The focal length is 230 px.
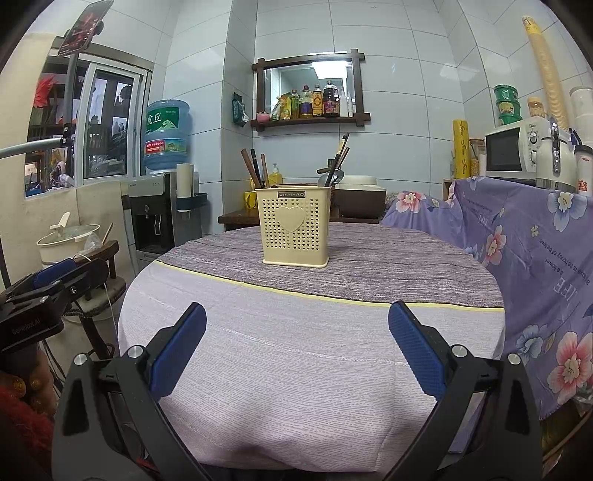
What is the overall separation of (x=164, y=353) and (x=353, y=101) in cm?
152.7

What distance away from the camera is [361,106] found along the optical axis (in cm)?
120.6

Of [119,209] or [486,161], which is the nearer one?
[486,161]

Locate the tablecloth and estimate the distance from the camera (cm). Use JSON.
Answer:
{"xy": [370, 252], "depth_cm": 51.2}

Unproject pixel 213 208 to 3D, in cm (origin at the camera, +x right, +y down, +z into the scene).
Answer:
(-46.7, -16.6, 120.1)

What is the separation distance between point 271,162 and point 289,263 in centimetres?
116.4

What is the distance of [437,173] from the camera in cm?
121.8

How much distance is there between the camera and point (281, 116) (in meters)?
1.285

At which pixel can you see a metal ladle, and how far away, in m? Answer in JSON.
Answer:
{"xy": [335, 177], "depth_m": 0.436}

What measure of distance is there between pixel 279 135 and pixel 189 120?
0.601 meters

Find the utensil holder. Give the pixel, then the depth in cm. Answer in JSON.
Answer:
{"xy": [294, 229], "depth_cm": 43.3}

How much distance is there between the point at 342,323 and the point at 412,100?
1.489 metres

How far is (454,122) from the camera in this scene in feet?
3.117

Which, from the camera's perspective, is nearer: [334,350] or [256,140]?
[334,350]

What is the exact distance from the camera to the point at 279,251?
1.495 feet

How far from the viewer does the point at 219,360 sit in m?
0.200

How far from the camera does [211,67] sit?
0.984 m

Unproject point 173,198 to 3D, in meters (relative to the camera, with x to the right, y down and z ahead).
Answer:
(-0.602, -0.198, 0.982)

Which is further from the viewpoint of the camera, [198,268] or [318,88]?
[318,88]

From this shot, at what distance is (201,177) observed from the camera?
1171 mm
